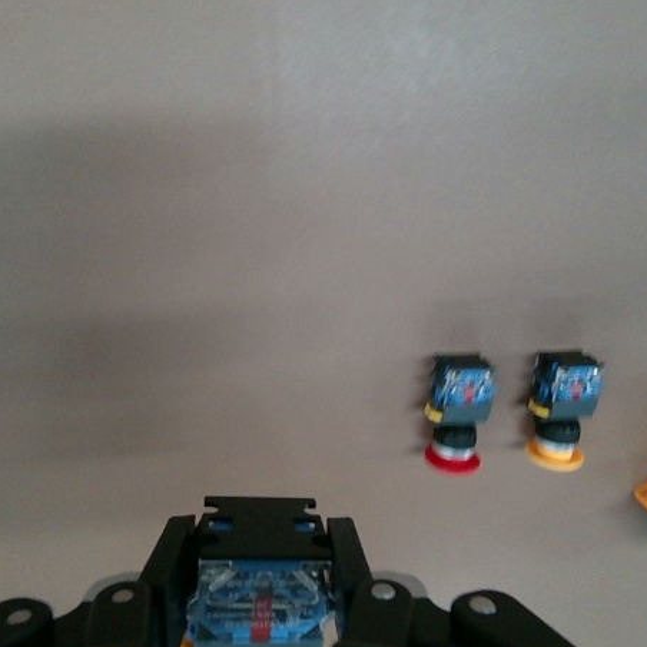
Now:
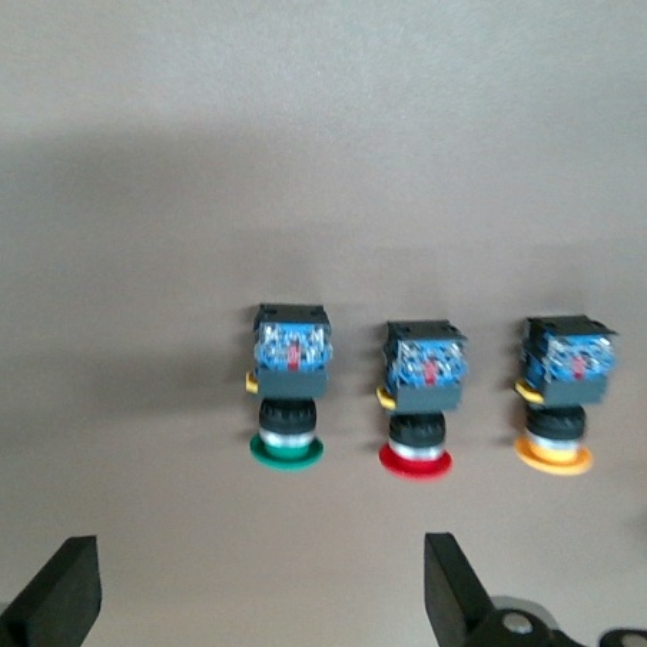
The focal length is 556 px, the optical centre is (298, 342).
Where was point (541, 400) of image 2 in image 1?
[548, 414]
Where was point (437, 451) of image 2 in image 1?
[469, 453]
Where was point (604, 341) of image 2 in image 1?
[595, 370]
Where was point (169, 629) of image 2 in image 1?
hidden
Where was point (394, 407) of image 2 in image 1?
[439, 420]
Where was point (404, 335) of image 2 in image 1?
[450, 366]
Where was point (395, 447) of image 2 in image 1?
[438, 450]
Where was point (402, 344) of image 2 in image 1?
[450, 373]
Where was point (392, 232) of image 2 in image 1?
[442, 289]
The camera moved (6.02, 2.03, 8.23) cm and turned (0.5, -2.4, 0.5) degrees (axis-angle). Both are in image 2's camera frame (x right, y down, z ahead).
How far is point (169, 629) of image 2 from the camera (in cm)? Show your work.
Match in image 1: hidden, so can't triangulate
Estimated depth ≈ 35.4 cm
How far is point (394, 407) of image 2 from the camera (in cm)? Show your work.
Match in image 1: (439, 420)
Lens distortion: small
Corrected for the turn = (439, 420) rotated by (-0.5, 2.4, -0.5) degrees = (465, 425)
Disparity in x = 465 − 394 = 71 px
Pixels from centre = 465 − 298 = 167 px
Depth = (focal length × move right − pixels from centre × move ahead) / disparity = (556 × 6.02 − 167 × 8.23) / 71 = (3347.12 − 1374.41) / 71 = 1972.71 / 71 = 27.8 cm
